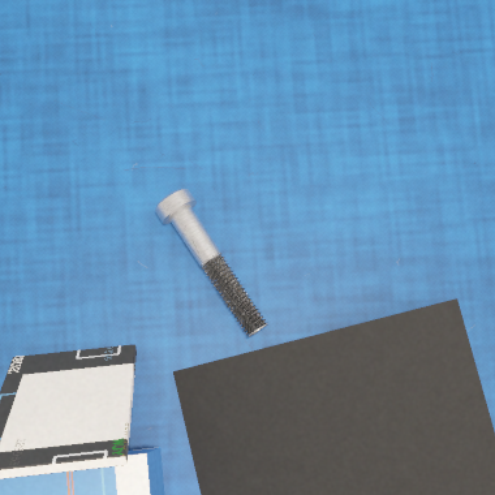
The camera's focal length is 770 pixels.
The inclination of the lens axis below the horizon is 77°.
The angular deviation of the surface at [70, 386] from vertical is 34°.
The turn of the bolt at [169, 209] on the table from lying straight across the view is 57°.
